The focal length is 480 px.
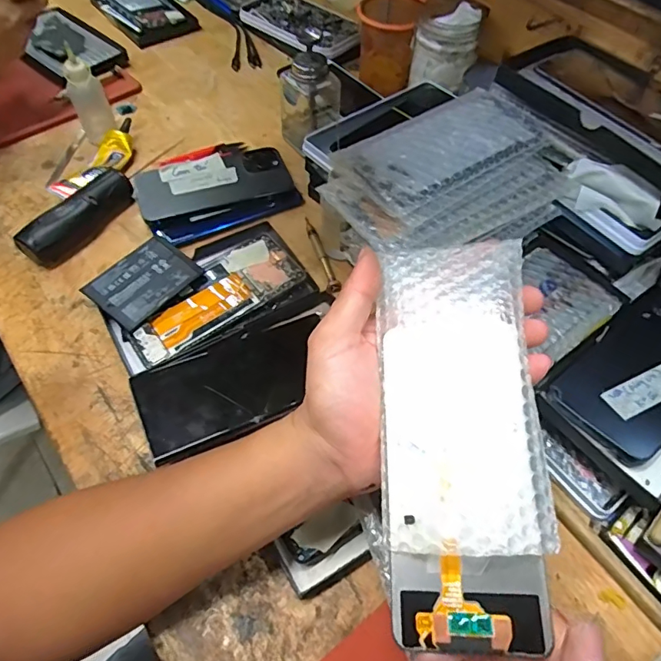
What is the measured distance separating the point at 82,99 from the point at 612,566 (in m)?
0.628

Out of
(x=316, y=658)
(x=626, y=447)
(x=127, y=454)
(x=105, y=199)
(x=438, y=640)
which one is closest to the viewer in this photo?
(x=438, y=640)

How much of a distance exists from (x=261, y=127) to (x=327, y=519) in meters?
0.454

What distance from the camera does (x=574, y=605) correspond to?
0.316 metres

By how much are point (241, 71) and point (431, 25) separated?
0.264 m

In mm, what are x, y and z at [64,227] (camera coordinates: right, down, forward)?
(-247, -95, 450)

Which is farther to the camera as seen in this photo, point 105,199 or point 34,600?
point 105,199

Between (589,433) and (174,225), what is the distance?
40.1cm

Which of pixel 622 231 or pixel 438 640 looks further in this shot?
pixel 622 231

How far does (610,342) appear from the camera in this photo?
37.8 cm

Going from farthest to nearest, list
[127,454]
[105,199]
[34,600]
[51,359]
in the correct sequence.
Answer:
[105,199] > [51,359] > [127,454] > [34,600]

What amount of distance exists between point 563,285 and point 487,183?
0.138 m

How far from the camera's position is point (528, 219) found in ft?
1.358

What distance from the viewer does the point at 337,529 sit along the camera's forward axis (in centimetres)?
31.8

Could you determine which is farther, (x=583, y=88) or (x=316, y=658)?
(x=583, y=88)

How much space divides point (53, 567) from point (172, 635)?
90 millimetres

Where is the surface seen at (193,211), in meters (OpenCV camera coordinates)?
(-0.137, -0.119, 0.484)

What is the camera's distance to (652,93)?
1.396 feet

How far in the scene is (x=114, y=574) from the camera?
0.254 metres

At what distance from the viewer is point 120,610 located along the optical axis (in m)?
0.262

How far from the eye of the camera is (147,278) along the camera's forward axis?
16.75 inches

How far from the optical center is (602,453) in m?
0.332

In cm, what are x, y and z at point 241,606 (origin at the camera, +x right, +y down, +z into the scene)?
(-5.6, 17.5, 30.8)
